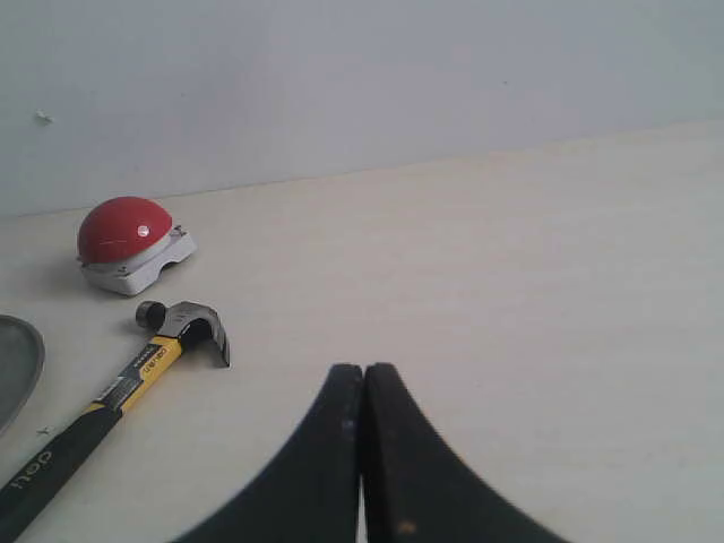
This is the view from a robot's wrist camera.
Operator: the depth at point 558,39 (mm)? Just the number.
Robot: 594
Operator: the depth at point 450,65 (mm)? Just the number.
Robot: 617
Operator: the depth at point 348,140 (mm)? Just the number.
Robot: 674
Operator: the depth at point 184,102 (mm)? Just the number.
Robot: 662
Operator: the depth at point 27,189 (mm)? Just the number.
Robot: 743
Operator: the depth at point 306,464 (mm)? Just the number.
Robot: 78
